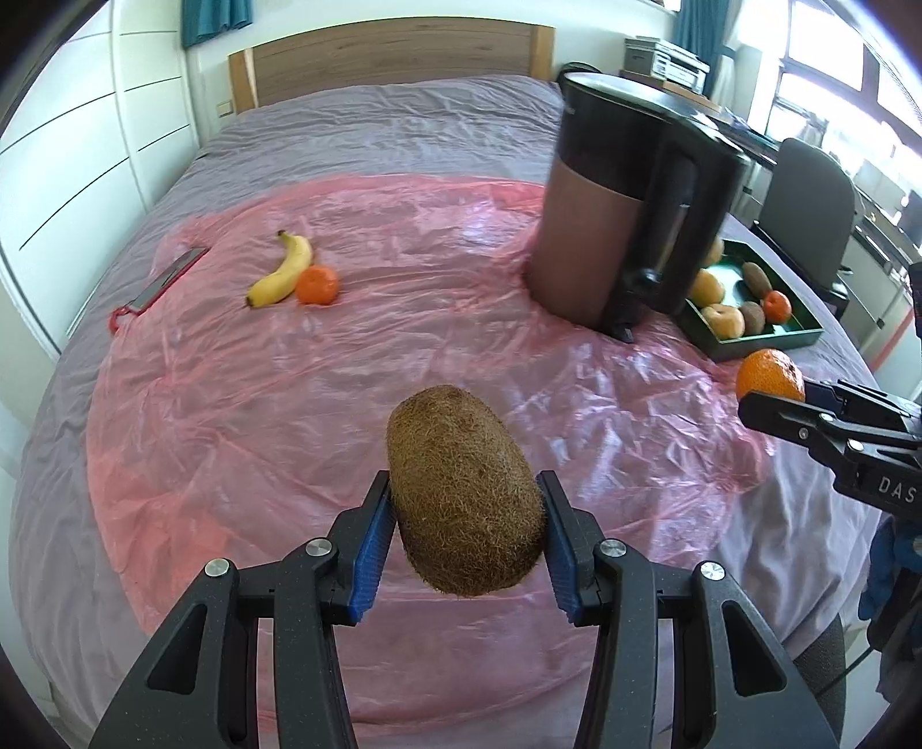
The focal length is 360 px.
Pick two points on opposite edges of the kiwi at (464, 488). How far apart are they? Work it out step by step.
True size ~ 4.2 cm
Edges: (394, 507), (531, 471)
Apparent size = sqrt((531 - 394)**2 + (507 - 471)**2) = 142 px
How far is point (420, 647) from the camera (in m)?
0.159
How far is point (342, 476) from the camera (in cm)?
22.5
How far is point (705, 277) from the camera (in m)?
0.327
